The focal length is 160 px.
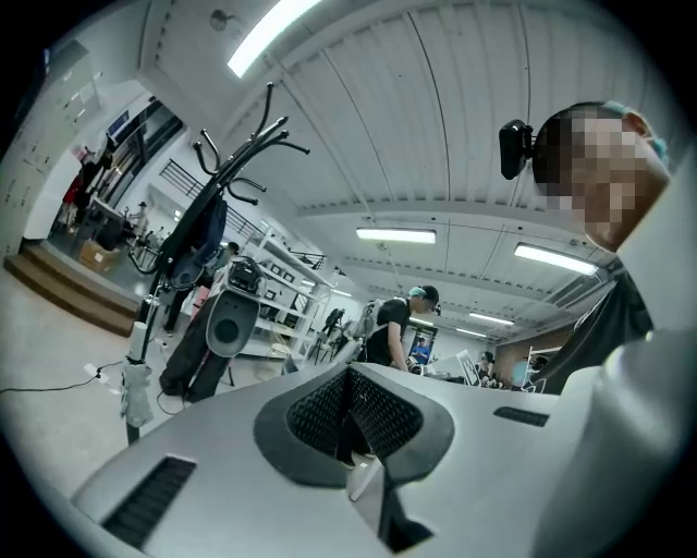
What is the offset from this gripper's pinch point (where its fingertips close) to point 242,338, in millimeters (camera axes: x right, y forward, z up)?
(-772, 927, -370)

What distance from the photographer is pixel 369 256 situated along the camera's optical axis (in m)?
3.918

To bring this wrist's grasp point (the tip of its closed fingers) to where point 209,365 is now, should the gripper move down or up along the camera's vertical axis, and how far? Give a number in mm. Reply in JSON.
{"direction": "down", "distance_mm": 640}

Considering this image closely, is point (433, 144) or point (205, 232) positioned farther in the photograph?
point (433, 144)

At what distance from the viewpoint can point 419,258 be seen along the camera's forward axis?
3119 mm

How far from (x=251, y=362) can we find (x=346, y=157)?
3.192 meters

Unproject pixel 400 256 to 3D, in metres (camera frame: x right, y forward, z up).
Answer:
(1.111, 3.371, 0.497)

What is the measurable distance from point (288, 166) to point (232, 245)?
149.7 centimetres

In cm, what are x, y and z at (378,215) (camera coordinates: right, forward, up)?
(45.8, 233.5, 97.0)

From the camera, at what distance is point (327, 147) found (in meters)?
1.646

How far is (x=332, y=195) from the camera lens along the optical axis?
245.1 cm

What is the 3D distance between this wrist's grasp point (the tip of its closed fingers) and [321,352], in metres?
4.325

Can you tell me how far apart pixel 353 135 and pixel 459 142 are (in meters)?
1.048

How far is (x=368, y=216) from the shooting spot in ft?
7.925

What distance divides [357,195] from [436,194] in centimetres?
102.2

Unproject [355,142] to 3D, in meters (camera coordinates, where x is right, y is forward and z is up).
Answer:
(0.085, 1.478, 1.501)

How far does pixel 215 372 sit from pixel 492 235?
11.275ft

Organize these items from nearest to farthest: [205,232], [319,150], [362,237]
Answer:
[205,232], [319,150], [362,237]

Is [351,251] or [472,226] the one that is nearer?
[472,226]

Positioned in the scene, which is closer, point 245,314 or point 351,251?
point 245,314

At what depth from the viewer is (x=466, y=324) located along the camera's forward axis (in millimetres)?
4430

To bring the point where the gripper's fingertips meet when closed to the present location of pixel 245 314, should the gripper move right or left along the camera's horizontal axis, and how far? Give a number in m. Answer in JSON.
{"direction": "left", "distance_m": 0.749}

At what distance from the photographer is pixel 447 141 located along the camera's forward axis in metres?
1.092

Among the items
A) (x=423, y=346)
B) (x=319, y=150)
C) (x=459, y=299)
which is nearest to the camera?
(x=319, y=150)

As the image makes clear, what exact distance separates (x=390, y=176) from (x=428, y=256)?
1.769 metres

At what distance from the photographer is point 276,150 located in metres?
1.876

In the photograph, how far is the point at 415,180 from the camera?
164.9 centimetres
